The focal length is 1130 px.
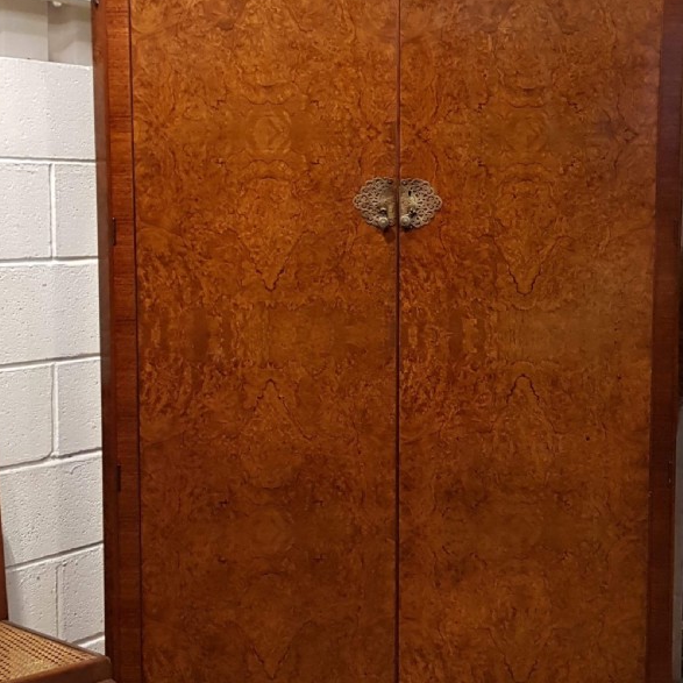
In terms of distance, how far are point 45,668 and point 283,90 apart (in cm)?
113

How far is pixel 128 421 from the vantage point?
222 centimetres

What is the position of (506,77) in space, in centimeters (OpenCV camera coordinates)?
(31, -50, 210)

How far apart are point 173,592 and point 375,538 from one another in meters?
0.41

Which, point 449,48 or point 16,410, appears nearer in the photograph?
point 449,48

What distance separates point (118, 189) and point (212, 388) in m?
0.42

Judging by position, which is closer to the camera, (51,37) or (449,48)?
(449,48)

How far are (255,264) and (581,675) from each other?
3.39ft

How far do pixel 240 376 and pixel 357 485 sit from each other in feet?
1.03

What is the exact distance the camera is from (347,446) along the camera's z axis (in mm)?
2208

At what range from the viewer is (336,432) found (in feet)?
7.23

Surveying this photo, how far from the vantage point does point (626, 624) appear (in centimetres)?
224

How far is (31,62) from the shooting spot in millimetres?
2410

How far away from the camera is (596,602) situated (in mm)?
2231

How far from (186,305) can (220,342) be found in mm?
96

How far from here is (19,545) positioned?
2514 millimetres

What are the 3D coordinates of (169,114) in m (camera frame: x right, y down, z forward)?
(-0.32, -0.43, 2.13)

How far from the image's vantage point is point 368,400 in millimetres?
2194

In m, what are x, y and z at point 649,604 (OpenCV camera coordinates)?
(0.61, 0.52, 2.23)

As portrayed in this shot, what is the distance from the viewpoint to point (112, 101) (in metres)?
2.13
